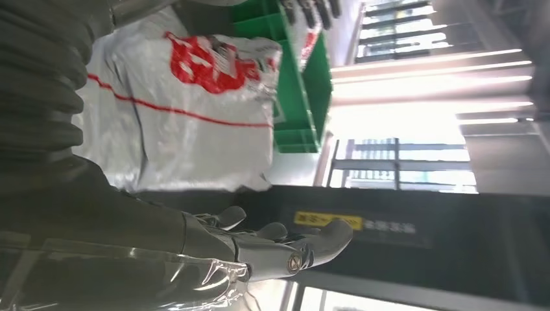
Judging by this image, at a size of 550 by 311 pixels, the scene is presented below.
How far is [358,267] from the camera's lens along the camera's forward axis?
382 millimetres

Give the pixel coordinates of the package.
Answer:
(189, 97)

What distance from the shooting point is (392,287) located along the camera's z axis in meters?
0.361

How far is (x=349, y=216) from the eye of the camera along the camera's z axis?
0.457m

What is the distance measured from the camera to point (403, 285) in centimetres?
35.6

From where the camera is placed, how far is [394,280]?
0.361 metres
